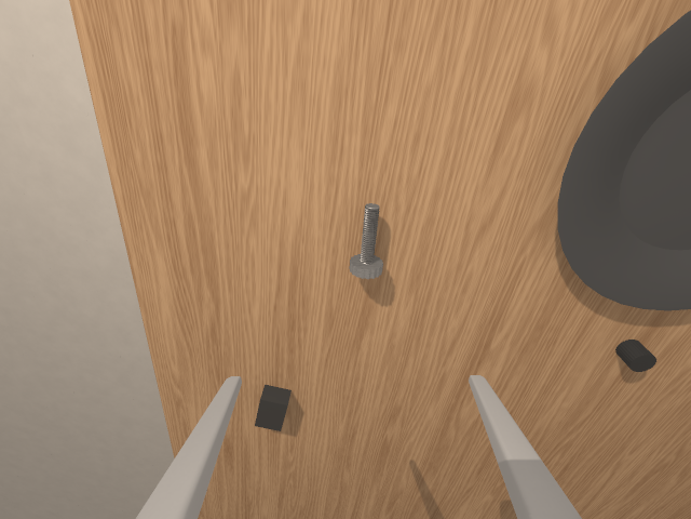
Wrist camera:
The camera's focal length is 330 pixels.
Compute the depth of the bolt at pixel [366, 261] in camera coordinates. A rough figure will do. Answer: ~0.23 m
Compute the depth of the surface at [176, 231] in camera coordinates. A rough figure will do. Answer: ~0.25 m
Compute the depth of the block at pixel [272, 408] in camera coordinates. A rough figure will do. Answer: ~0.31 m
